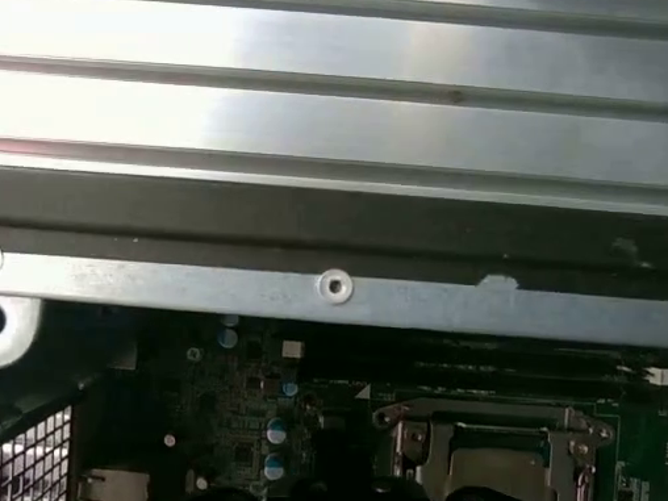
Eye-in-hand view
Depth estimate for the spot at pixel (x=8, y=201), please.

It's roughly 0.071 m from the lens.

Camera distance of the spot at pixel (x=362, y=124)?

Maybe 0.248 m.

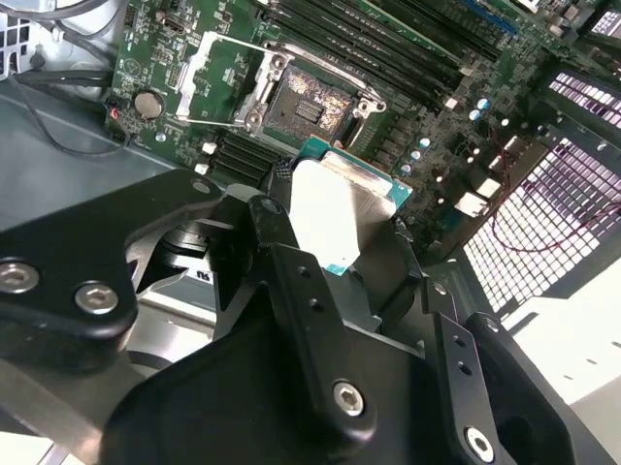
Depth estimate for the spot at pixel (x=169, y=361), please.

It's roughly 0.368 m from the lens.

Camera distance of the spot at pixel (x=473, y=432)?

Maybe 0.067 m.

